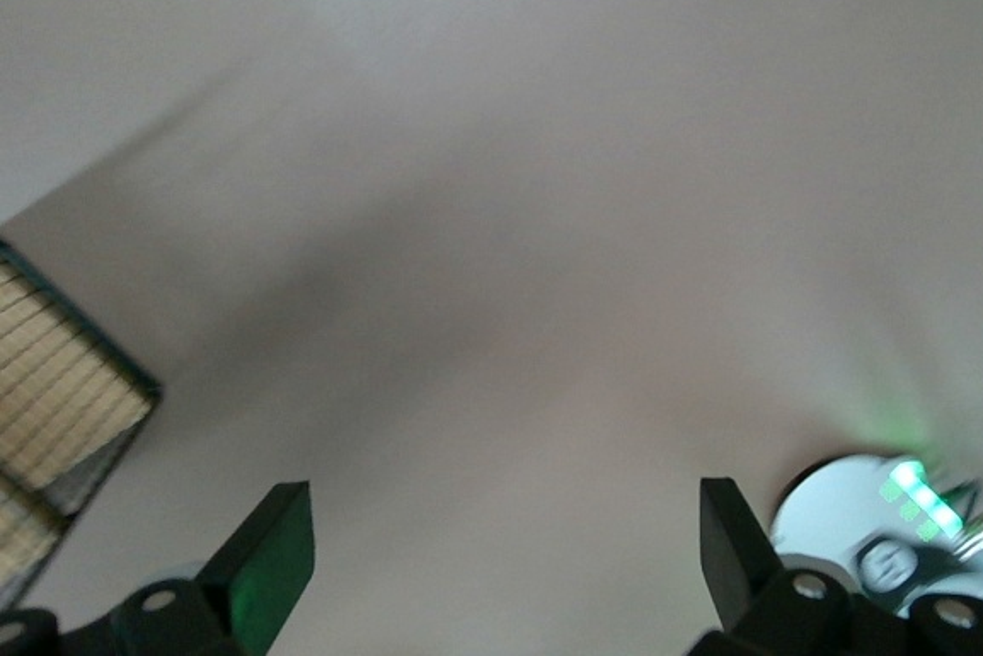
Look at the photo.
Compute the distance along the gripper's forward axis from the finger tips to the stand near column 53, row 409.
Roughly 10.1in.
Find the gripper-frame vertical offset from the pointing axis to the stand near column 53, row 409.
Down: 2.9in.
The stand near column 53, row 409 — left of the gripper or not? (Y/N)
Y
